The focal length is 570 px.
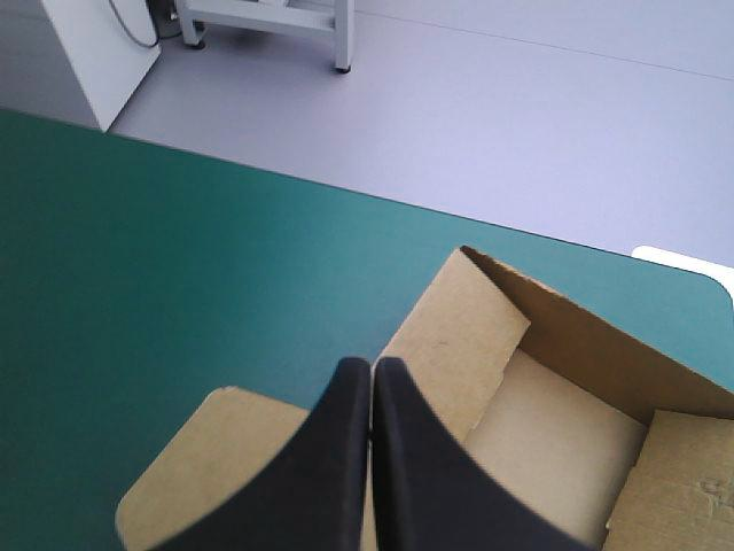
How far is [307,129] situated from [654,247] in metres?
0.985

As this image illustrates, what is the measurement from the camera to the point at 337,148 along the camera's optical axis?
1610 mm

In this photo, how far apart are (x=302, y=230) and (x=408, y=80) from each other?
1274mm

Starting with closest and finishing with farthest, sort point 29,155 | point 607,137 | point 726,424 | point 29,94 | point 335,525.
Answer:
1. point 335,525
2. point 726,424
3. point 29,155
4. point 29,94
5. point 607,137

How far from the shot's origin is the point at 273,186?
68.4 cm

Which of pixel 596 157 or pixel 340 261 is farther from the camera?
pixel 596 157

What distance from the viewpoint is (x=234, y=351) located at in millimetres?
556

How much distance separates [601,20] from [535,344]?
6.161 feet

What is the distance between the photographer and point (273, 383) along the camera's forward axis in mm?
539

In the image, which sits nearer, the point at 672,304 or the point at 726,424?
the point at 726,424

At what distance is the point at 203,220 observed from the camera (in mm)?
650

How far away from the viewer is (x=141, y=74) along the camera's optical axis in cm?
167.2

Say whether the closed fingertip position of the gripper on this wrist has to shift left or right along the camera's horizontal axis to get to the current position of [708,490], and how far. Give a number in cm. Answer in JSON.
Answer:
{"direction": "right", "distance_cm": 25.5}

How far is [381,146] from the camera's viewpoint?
1.620 m

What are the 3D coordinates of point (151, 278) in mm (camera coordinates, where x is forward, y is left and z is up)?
(602, 226, -31)

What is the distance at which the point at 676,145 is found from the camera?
1.668m

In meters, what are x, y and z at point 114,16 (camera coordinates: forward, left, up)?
(1.477, 0.649, 0.600)

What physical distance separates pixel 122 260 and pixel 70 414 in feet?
0.556

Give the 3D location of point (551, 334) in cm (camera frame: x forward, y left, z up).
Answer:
(50.5, -16.5, -7.6)

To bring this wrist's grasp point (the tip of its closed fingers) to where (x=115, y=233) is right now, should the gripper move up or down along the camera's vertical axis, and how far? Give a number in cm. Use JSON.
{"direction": "up", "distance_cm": 4.9}

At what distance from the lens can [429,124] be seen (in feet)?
5.521

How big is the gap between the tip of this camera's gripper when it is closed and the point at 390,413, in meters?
0.027

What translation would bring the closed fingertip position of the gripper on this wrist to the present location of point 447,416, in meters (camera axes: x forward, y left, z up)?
(0.334, -0.065, -0.102)

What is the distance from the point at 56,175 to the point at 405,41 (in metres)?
1.467

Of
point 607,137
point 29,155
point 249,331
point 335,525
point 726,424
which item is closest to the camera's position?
point 335,525

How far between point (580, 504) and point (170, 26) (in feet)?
5.970

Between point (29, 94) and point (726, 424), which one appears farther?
point (29, 94)
